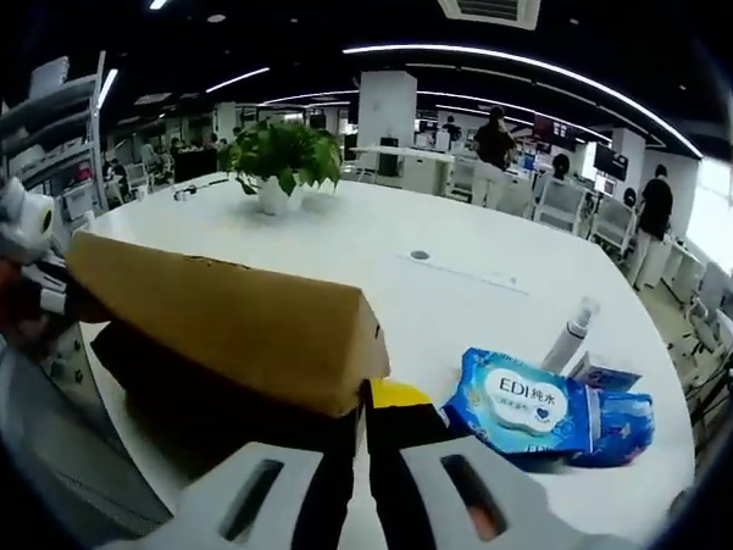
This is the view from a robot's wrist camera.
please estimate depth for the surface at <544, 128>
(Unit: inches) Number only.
78.7
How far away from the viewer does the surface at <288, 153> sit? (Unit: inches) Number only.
23.5
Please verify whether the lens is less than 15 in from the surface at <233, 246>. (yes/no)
no
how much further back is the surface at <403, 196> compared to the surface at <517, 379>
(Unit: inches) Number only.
28.4
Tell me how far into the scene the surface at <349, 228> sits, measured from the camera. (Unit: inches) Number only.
25.7
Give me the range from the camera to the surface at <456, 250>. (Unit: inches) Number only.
22.9
